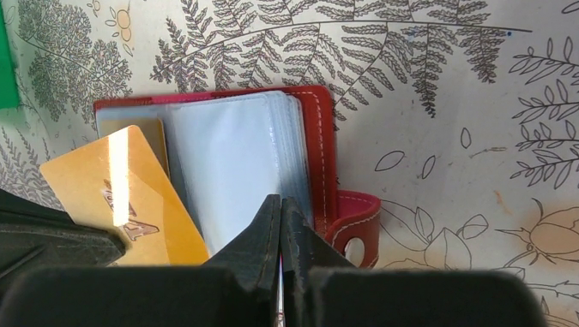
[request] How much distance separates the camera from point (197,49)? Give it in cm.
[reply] 17.0
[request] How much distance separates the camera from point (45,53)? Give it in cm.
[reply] 24.4
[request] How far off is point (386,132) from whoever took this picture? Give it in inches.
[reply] 5.1
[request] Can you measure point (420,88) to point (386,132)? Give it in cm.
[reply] 1.9
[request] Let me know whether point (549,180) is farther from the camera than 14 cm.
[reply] No.
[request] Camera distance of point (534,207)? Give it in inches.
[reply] 4.4
